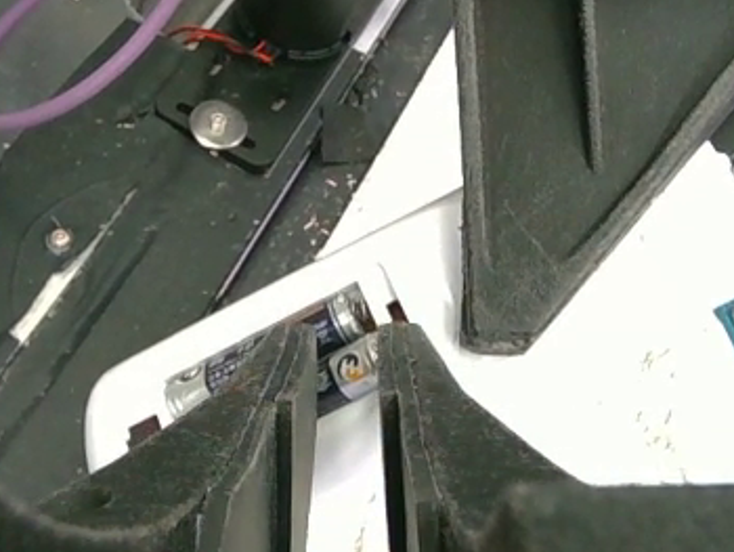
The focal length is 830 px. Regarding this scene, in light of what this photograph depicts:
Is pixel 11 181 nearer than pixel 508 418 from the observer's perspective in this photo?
No

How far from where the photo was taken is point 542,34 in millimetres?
151

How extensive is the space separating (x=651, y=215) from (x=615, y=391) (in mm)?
302

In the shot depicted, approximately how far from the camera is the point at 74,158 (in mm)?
404

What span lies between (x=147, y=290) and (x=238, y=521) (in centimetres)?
33.0

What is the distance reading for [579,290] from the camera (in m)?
0.150

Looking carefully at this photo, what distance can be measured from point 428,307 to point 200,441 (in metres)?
0.071

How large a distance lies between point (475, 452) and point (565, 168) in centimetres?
7.3

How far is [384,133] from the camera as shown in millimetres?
469

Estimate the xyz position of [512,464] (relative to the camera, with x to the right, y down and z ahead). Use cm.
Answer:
(1.5, 1.9, 8.3)

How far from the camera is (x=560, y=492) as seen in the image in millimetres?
34

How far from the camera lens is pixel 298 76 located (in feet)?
1.501

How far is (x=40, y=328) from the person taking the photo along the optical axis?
0.368 meters

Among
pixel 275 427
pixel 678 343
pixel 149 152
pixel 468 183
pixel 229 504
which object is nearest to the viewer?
pixel 229 504

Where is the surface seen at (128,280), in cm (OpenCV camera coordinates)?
(-11.2, 0.2, 38.9)

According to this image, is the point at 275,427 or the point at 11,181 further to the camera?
the point at 11,181

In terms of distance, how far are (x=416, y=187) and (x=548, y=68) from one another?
0.305 m

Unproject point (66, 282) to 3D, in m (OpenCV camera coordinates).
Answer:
(-0.137, 0.003, 0.378)

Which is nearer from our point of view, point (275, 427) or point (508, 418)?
point (275, 427)

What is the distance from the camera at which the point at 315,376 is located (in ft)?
0.506

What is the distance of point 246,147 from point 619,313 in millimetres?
312

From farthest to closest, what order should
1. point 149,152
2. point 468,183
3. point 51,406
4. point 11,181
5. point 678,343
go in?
point 678,343 → point 149,152 → point 11,181 → point 51,406 → point 468,183

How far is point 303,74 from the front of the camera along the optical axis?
18.08 inches
